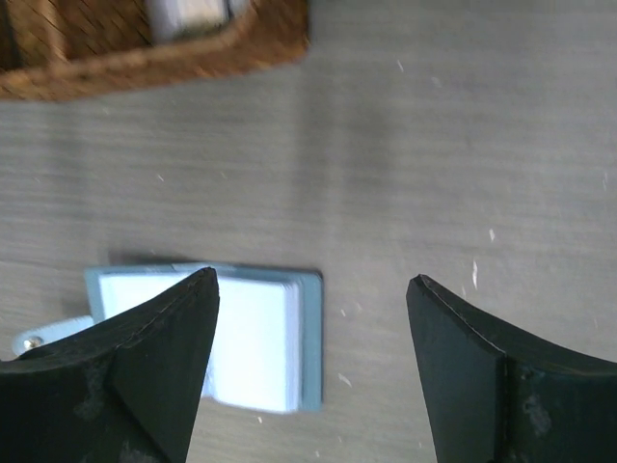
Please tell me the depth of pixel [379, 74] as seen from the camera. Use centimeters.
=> I'd say 22.9cm.
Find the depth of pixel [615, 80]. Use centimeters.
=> Roughly 20.5cm from the viewpoint.
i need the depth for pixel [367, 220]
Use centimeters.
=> Roughly 25.3cm from the viewpoint.
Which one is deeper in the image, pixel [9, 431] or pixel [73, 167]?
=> That's pixel [73, 167].
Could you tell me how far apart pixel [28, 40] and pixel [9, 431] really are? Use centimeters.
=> 29.2cm or so.
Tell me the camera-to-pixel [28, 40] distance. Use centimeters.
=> I'd estimate 26.7cm.
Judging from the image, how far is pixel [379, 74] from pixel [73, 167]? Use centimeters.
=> About 21.2cm apart.
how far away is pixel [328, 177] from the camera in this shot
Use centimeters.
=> Depth: 25.1cm.
